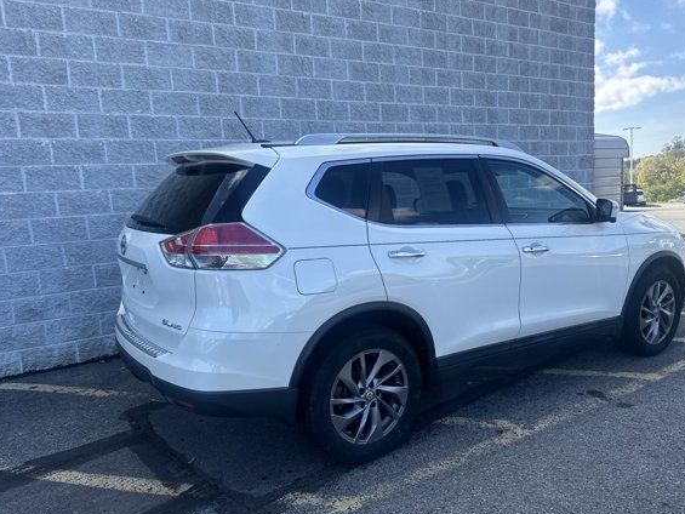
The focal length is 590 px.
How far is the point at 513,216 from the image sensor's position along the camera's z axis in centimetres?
413

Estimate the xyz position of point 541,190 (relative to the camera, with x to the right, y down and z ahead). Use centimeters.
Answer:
(150, -50, 447)

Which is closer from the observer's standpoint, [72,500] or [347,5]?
[72,500]

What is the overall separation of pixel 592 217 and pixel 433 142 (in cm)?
148

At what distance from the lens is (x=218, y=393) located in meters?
2.97

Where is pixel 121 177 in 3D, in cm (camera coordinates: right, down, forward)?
(-205, -74, 552)

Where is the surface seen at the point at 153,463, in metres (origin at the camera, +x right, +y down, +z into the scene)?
(-1.14, 1.25, 3.56)

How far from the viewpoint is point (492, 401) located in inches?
170

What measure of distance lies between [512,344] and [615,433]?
0.83 m

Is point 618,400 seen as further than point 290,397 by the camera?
Yes

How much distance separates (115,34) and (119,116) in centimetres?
73

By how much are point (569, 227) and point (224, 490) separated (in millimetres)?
3017

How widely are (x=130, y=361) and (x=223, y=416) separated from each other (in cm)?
85

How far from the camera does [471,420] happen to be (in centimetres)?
401

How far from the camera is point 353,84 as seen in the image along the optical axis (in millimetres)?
6901

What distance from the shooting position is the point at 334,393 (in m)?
3.32

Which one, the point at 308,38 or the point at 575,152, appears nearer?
the point at 308,38

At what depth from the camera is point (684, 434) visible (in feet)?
12.0

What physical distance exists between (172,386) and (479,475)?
1751 mm

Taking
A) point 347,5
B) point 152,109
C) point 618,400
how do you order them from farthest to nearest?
1. point 347,5
2. point 152,109
3. point 618,400

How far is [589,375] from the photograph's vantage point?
478cm

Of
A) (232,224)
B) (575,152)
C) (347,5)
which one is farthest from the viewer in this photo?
(575,152)

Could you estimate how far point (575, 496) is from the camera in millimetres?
3029
